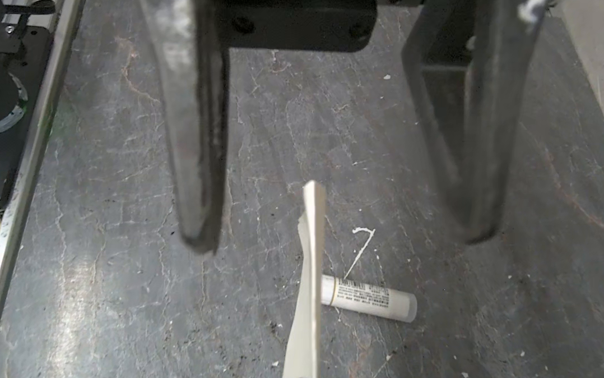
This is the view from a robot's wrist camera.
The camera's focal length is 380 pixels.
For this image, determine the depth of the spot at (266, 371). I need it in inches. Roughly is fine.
13 in.
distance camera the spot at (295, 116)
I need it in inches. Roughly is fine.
17 in.
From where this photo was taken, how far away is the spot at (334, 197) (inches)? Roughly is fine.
16 in.
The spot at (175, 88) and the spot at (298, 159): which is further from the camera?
The spot at (298, 159).
